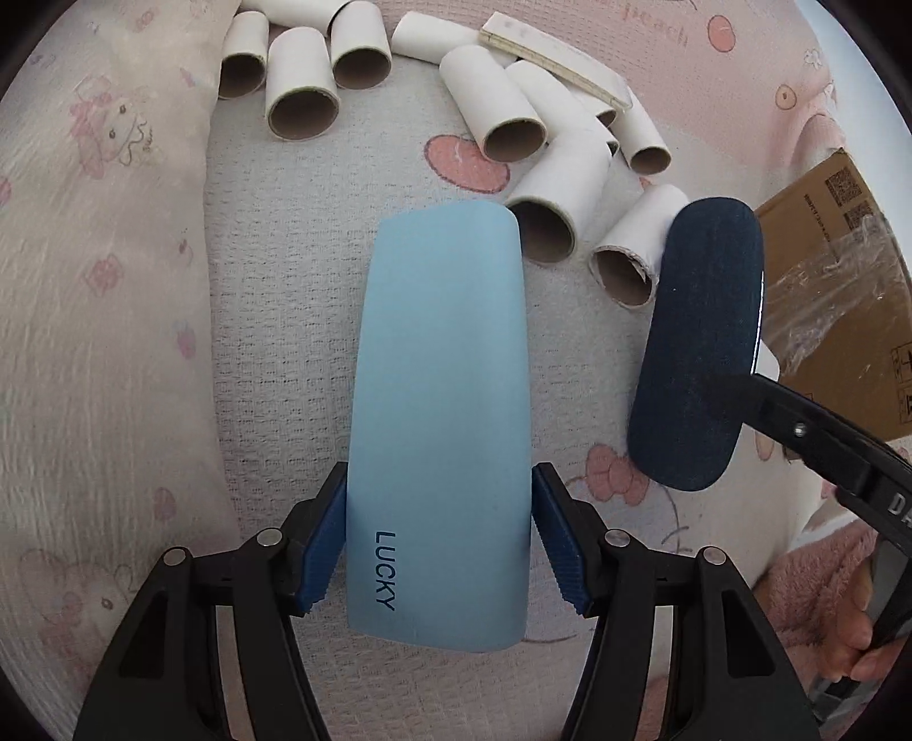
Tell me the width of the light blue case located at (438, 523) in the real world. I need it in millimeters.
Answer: Around 52 mm
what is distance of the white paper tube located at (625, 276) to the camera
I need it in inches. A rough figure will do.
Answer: Around 7 in
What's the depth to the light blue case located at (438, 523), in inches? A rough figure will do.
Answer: Around 3 in
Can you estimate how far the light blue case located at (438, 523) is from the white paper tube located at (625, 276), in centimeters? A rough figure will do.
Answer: Around 18 cm
